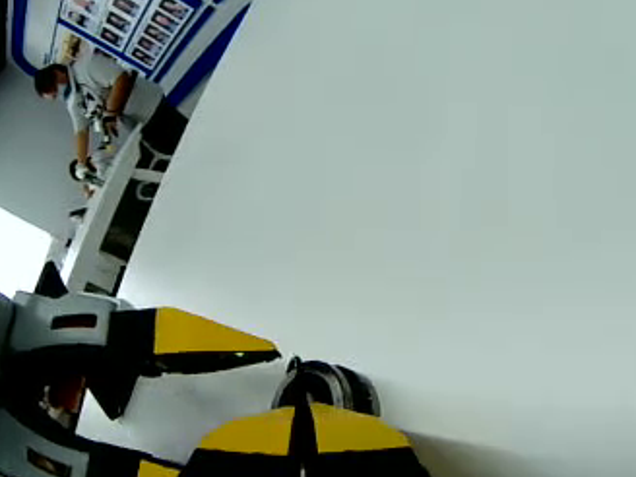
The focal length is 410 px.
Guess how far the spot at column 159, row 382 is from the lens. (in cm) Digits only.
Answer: 30.3
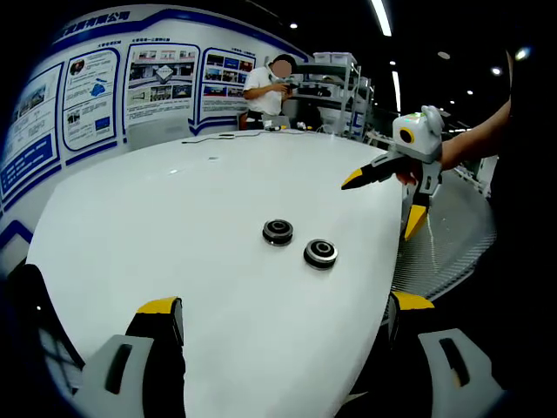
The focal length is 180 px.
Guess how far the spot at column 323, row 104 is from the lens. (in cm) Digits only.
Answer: 245.4
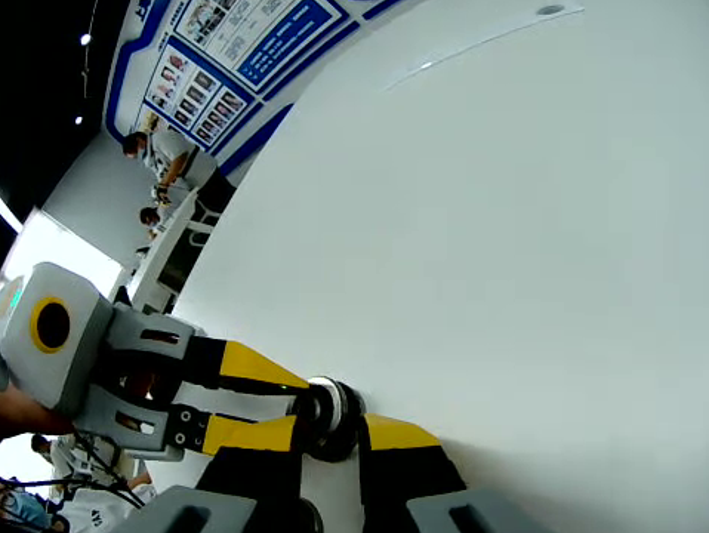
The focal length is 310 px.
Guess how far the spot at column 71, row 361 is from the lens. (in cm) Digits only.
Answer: 10.3
